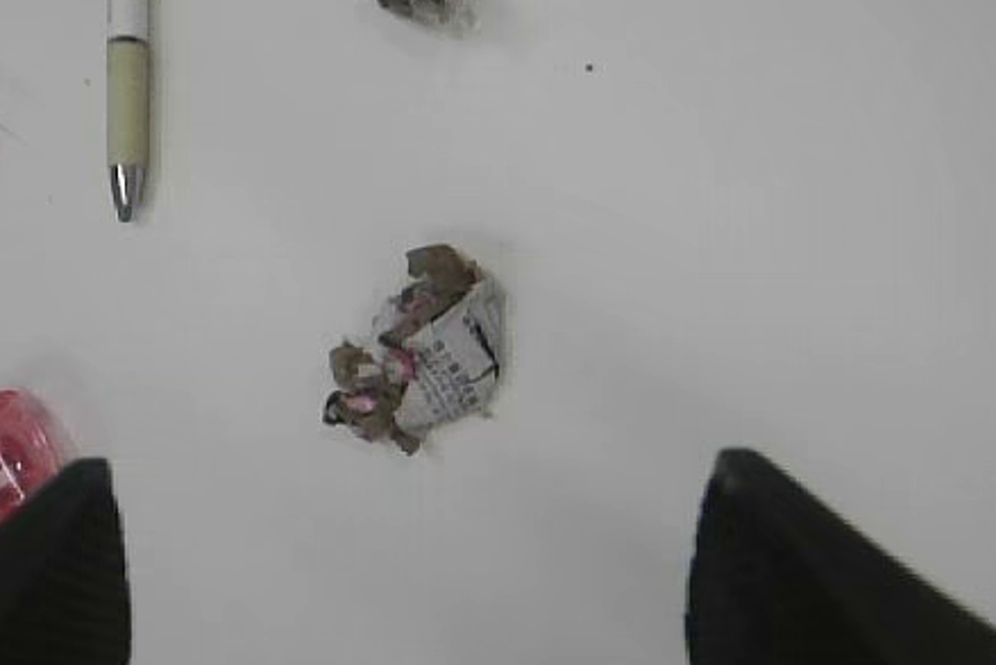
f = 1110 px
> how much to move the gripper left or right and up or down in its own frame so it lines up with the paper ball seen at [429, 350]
0.9 cm right; 6.7 cm down
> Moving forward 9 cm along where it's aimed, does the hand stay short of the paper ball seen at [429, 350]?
yes
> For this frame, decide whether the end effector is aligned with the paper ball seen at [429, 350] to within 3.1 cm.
no
